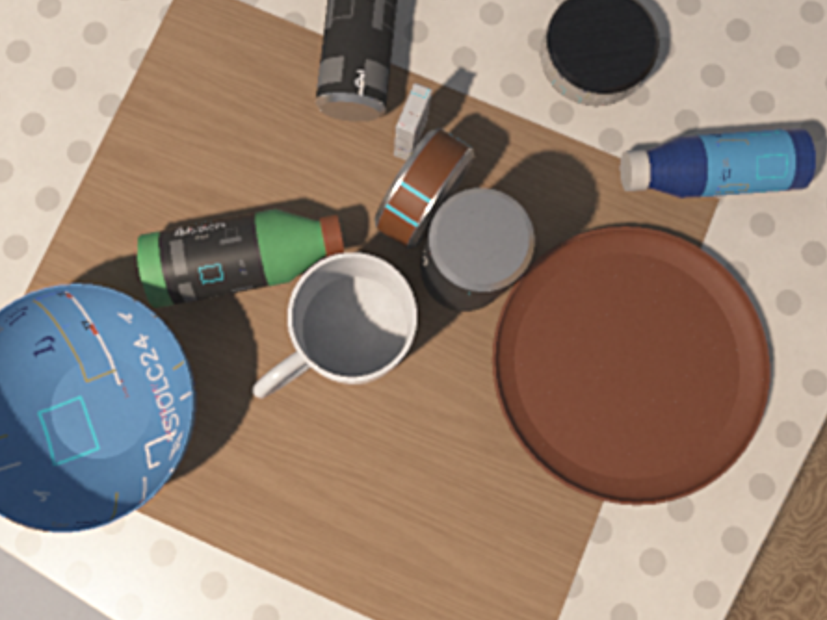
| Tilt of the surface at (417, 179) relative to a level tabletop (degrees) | 9 degrees |
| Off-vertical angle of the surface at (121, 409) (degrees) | 90 degrees |
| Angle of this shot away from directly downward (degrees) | 7 degrees |
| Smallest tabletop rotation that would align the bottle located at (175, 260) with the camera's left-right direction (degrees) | 11 degrees |
